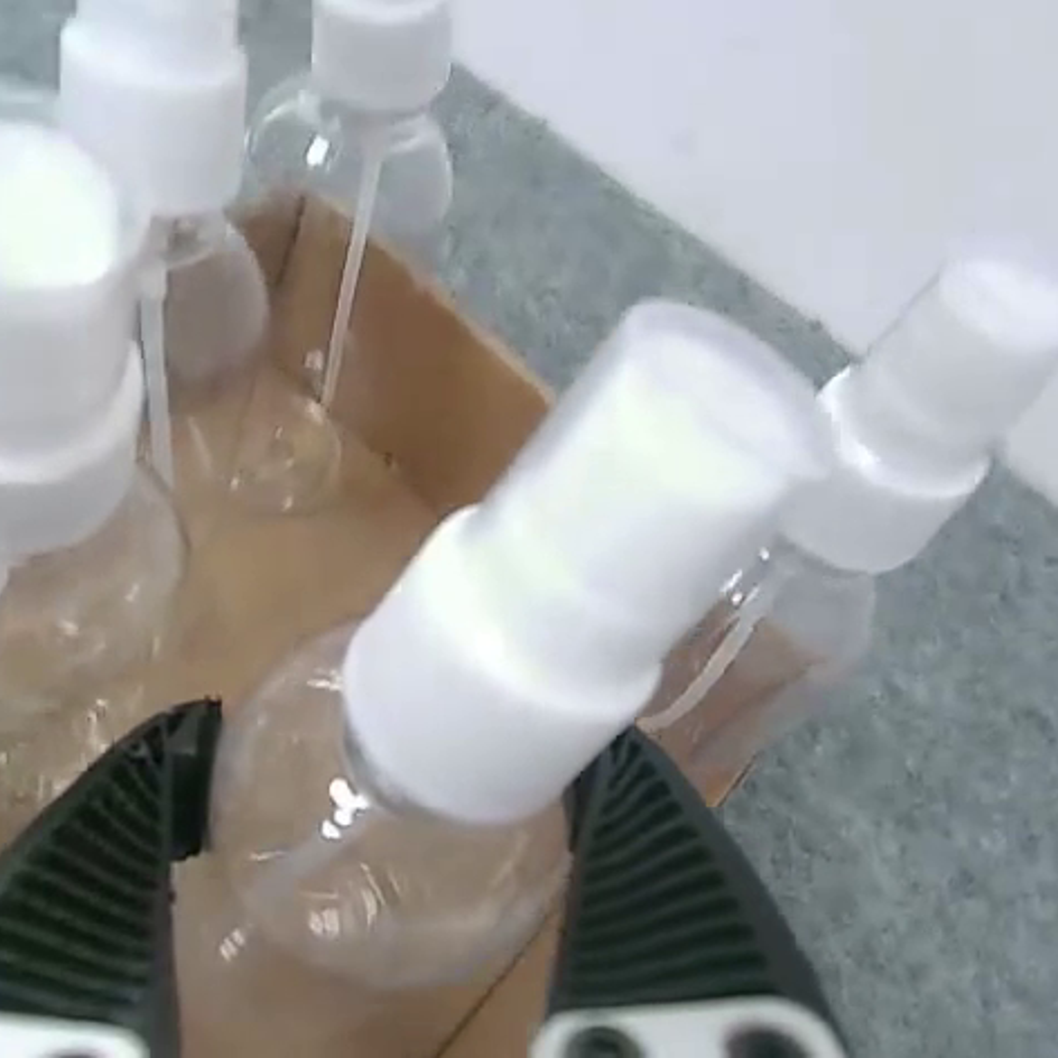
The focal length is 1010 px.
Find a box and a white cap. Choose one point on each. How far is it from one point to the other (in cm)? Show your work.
Box: pixel (438, 406), depth ~ 23.2 cm
White cap: pixel (922, 413), depth ~ 12.0 cm
Offset across the image ~ 5.7 cm
Depth offset = 23.2 - 12.0 = 11.2 cm
Total distance = sqrt(offset across the image**2 + depth offset**2) = sqrt(5.7**2 + 11.2**2) = 12.6 cm
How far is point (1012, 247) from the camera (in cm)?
31.4
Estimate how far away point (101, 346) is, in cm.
8.3
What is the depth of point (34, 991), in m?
0.08
